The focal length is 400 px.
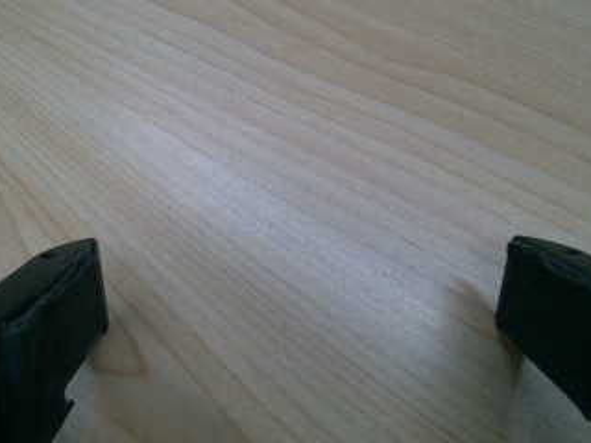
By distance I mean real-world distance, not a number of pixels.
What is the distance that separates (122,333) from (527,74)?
0.483 ft

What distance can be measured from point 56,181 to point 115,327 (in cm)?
4.7

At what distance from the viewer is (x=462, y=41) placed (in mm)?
145

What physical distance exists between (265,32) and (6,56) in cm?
8.9

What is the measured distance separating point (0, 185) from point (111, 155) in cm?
3.1

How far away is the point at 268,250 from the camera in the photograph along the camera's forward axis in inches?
4.09

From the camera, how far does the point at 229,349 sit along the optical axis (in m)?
0.092

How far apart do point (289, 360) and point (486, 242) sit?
6.0 centimetres

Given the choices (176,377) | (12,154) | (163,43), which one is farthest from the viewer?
(163,43)

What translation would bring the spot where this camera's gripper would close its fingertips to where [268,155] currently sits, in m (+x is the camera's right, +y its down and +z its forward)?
(-0.008, -0.026, 0.004)

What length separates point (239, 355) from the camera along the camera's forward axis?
9.2cm

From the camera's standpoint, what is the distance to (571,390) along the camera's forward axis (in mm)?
71

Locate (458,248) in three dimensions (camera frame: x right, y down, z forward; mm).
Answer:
(42, 7, 108)

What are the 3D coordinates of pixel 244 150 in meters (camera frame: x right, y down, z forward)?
(-0.015, -0.021, 0.117)

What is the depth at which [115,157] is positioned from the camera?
0.113 m

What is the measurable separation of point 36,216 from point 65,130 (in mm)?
30

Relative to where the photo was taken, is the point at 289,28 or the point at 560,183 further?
the point at 289,28

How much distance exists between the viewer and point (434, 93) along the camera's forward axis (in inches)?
5.22

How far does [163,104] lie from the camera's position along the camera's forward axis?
123mm

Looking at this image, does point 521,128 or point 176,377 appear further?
point 521,128

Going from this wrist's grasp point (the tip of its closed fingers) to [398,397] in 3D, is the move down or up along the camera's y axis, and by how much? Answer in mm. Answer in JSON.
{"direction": "down", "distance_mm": 32}

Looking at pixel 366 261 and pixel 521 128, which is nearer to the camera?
pixel 366 261

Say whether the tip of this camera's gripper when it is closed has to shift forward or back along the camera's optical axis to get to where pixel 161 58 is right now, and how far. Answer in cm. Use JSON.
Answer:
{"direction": "forward", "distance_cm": 2.0}

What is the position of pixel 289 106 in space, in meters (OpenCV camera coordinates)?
(-0.002, -0.036, 0.126)

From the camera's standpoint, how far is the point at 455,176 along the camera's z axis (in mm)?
118

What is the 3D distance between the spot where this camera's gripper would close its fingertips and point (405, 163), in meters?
0.040

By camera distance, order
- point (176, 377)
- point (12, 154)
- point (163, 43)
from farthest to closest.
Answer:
point (163, 43)
point (12, 154)
point (176, 377)
